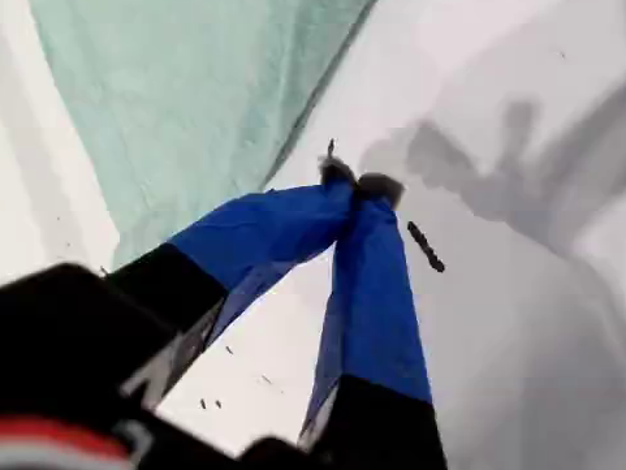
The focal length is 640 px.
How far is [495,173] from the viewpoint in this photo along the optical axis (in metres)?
0.163

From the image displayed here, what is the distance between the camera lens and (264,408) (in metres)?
0.244

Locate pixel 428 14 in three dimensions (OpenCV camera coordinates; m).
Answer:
(0.030, -0.057, 0.166)

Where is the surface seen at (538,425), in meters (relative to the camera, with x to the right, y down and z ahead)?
(0.062, 0.052, 0.172)

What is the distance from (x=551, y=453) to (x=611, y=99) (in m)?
0.095

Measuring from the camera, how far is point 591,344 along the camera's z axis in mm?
157

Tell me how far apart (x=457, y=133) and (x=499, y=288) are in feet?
0.142

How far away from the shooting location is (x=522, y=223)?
0.532 ft

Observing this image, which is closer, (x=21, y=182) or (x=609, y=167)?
(x=609, y=167)

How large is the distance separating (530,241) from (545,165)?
2.0 centimetres

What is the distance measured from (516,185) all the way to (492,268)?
2.4cm

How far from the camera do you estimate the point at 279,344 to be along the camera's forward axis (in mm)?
232

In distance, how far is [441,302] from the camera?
7.22 inches

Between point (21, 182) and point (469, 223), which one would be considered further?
point (21, 182)

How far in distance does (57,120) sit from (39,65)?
2.6 cm

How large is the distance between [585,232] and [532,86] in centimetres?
3.7

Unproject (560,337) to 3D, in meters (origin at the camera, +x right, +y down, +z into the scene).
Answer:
(0.064, 0.027, 0.162)

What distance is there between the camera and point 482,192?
6.57 inches

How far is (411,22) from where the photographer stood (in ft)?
0.558

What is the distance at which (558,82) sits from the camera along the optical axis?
148 mm
